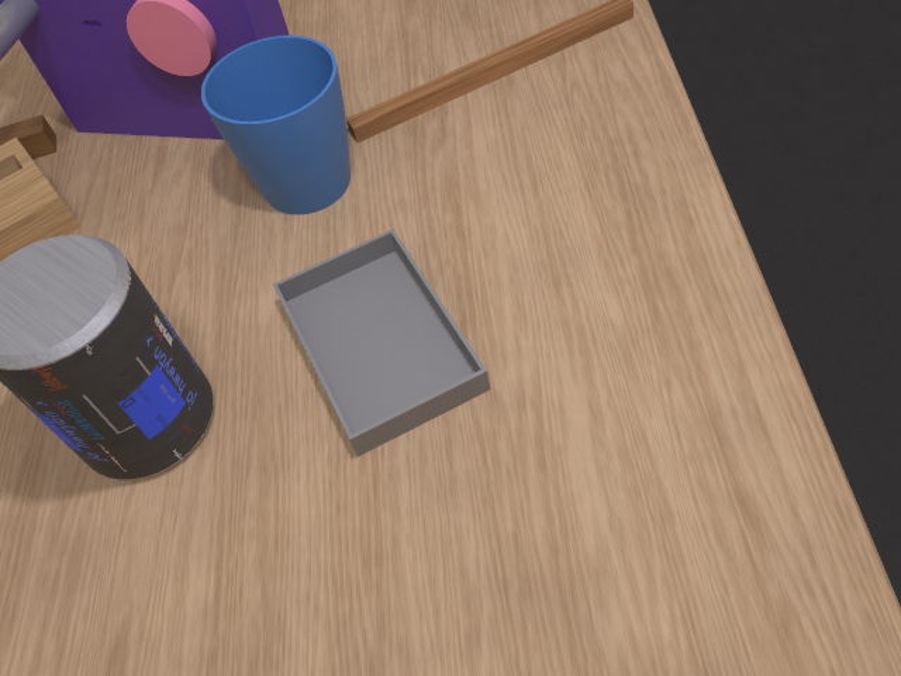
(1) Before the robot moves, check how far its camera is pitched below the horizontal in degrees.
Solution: ~53 deg
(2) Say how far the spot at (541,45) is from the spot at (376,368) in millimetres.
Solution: ~272 millimetres
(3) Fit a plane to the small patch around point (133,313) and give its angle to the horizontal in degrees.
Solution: ~90 deg
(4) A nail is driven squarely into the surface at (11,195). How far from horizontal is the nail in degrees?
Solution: ~90 deg
